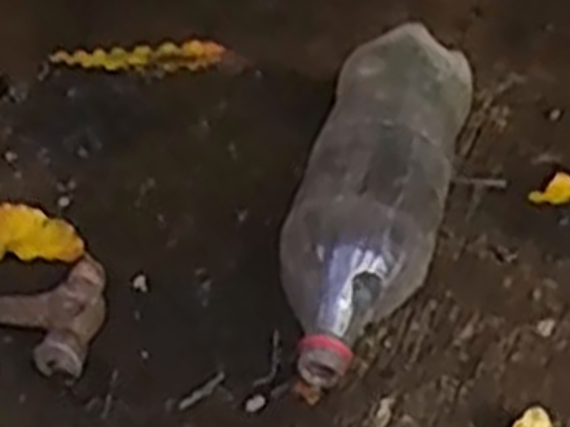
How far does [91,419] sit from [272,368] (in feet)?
0.382

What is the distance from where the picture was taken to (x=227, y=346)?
2.521ft

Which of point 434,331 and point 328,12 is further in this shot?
point 328,12

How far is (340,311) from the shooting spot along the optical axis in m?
0.712

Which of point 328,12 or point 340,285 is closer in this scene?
point 340,285

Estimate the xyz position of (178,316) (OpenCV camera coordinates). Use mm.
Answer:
(-70, 68, 793)

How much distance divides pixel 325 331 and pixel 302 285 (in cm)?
3.9

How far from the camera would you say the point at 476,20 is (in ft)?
3.210

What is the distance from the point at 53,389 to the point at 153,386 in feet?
0.218

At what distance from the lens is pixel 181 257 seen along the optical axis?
833 mm

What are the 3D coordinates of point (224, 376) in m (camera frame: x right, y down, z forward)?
(-0.038, 0.101, 0.754)

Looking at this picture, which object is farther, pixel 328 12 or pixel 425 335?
pixel 328 12

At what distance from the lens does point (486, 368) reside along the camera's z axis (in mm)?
739

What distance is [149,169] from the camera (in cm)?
89.7

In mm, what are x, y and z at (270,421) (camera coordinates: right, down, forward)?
(-8, 125, 729)

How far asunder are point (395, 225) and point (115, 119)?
11.73 inches

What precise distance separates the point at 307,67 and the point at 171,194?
0.540ft

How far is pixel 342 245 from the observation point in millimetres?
722

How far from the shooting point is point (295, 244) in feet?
2.422

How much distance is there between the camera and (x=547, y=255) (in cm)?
79.5

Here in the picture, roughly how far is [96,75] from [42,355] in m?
0.287
